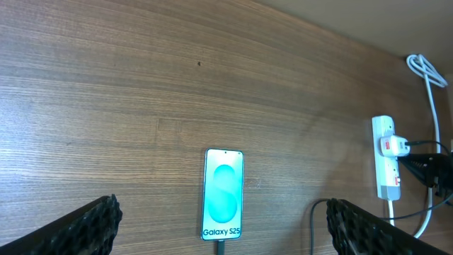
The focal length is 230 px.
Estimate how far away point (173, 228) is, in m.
0.345
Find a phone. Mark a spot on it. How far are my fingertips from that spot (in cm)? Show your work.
Where the fingertips would meet: at (224, 209), depth: about 9.5 cm
Phone: at (224, 161), depth: about 38.9 cm
Ahead = object depth - fingertip depth = 38.9 - 9.5 = 29.4 cm
Right of the fingertips: about -0.4 cm
Down from the fingertips: about 2.3 cm
Distance = sqrt(ahead^2 + right^2 + down^2) = sqrt(29.4^2 + (-0.4)^2 + 2.3^2) = 29.5 cm
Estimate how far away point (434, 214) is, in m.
0.631
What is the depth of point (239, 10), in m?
0.467
